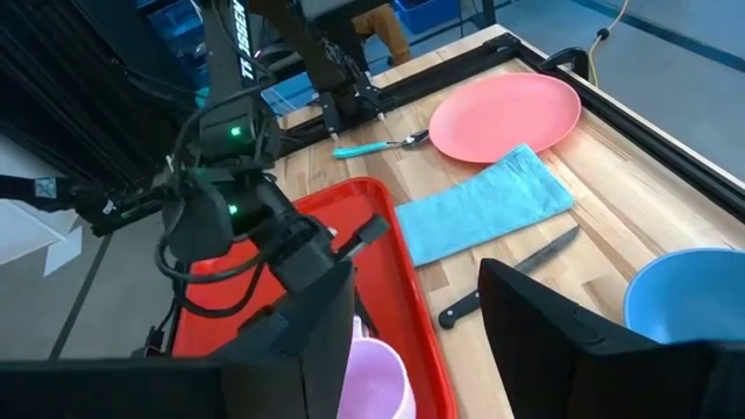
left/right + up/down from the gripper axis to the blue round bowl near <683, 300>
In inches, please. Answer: Go 10.9 inches right and 5.8 inches down.
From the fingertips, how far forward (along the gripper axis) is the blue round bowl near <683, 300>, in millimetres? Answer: The blue round bowl near <683, 300>: 205 millimetres.
